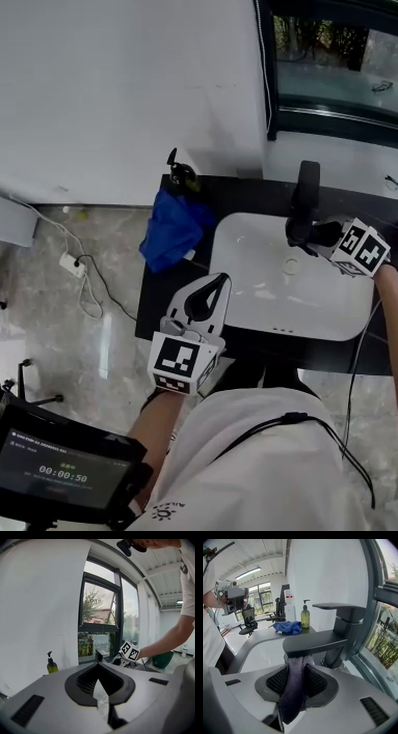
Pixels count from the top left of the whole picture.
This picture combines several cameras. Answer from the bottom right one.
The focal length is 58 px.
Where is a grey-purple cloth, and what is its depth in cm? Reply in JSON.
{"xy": [294, 686], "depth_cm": 8.8}
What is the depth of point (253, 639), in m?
0.350
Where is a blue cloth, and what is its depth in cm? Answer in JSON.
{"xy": [287, 627], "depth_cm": 36.1}
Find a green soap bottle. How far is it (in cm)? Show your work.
Pixel: (306, 617)
Edge pixels: (305, 599), (305, 628)
Span in the image = 628 − 599 = 29 px
True span ≈ 18.5 cm
Depth = focal length × true span ÷ span in the image = 58 × 18.5 ÷ 29 = 37.0 cm
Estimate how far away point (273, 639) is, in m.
0.341
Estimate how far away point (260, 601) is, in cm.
337.2
